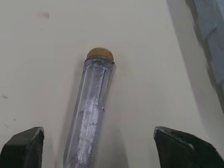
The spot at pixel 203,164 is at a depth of 71 mm.
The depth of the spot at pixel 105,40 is 143 mm.
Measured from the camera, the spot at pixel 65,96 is 125 mm away.
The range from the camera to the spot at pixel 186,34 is 158 mm.
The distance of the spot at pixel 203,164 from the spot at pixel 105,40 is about 88 mm.
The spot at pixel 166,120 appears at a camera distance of 131 mm.
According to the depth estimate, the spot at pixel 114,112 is 127 mm from the camera.
